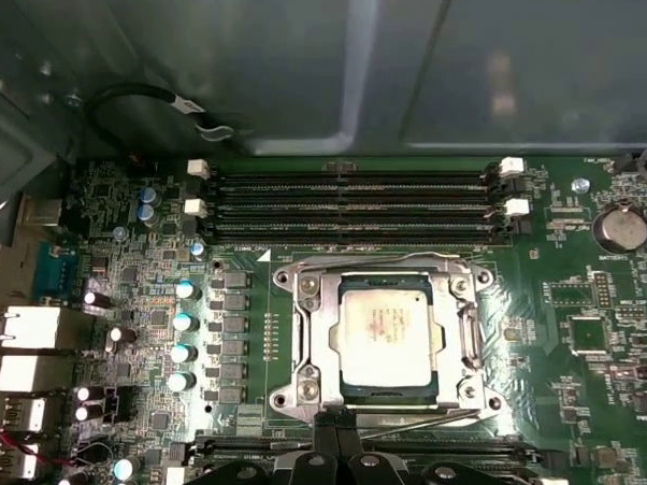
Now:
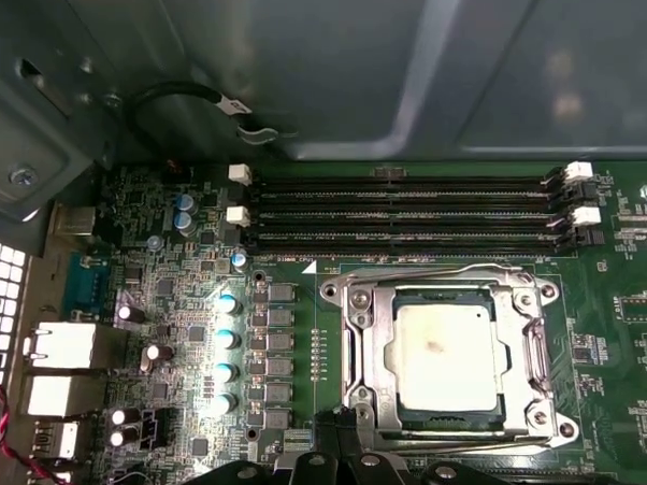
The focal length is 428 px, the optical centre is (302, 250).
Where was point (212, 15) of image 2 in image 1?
[157, 24]
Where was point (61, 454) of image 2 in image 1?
[30, 427]
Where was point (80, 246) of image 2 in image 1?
[49, 236]
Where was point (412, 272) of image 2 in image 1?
[358, 260]
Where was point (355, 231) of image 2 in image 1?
[307, 222]
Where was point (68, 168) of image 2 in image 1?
[31, 163]
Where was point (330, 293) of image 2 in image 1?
[283, 279]
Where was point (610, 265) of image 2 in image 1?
[542, 253]
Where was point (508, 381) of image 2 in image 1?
[442, 359]
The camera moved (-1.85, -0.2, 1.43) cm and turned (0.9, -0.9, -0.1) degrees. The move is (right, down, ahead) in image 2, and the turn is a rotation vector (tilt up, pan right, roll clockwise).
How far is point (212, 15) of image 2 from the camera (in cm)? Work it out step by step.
Match in image 1: (157, 24)
Lens distortion: small
Corrected for the turn = (157, 24) rotated by (-0.9, 0.9, 0.1) degrees = (166, 33)
Disparity in x = 166 - 212 = -46 px
Pixels from centre = 166 - 302 = -136 px
Depth = (focal length * move right - pixels from centre * move ahead) / disparity = (428 * (-1.85) - (-136) * 1.43) / (-46) = (-791.8 - (-194.48)) / (-46) = -597.32 / (-46) = 13.0 cm
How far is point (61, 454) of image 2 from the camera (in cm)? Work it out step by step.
Match in image 1: (30, 427)
Lens distortion: small
Corrected for the turn = (30, 427) rotated by (-0.9, 0.9, 0.1) degrees = (37, 433)
Disparity in x = 37 - 61 = -24 px
Pixels from centre = 37 - 302 = -265 px
Depth = (focal length * move right - pixels from centre * move ahead) / disparity = (428 * (-1.85) - (-265) * 1.43) / (-24) = (-791.8 - (-378.95)) / (-24) = -412.85 / (-24) = 17.2 cm
